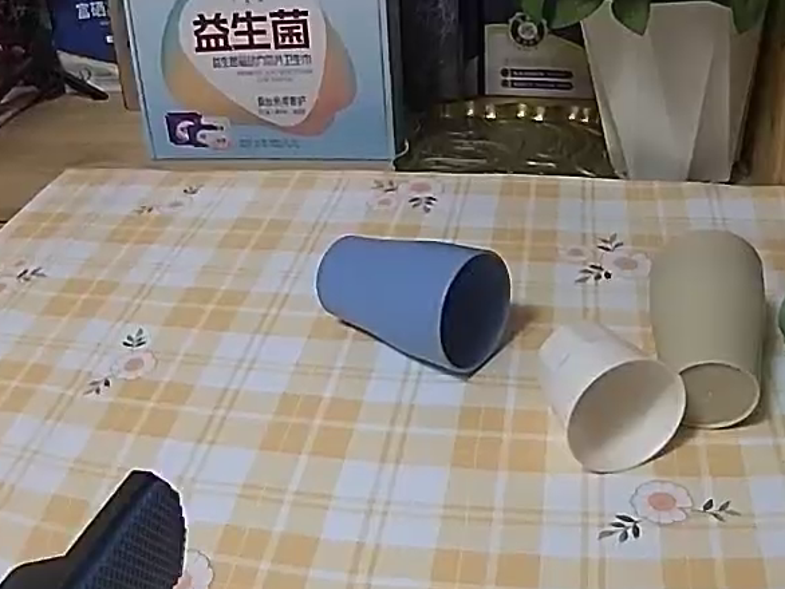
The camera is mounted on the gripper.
<question>When the blue cup is moved to the light-blue box at pixel (x=259, y=32), does it go right or left in the photo?</question>
<answer>Left</answer>
<question>Does the light-blue box at pixel (x=259, y=32) need to move down or up in the image so that it reaches the blue cup?</question>
<answer>Down</answer>
<question>Is the blue cup skinnier than 0.05 metres? (Y/N)</question>
<answer>N</answer>
<question>The blue cup is staying where it is; to get the light-blue box at pixel (x=259, y=32) there, must it go farther from the camera or closer to it?</question>
<answer>Closer</answer>
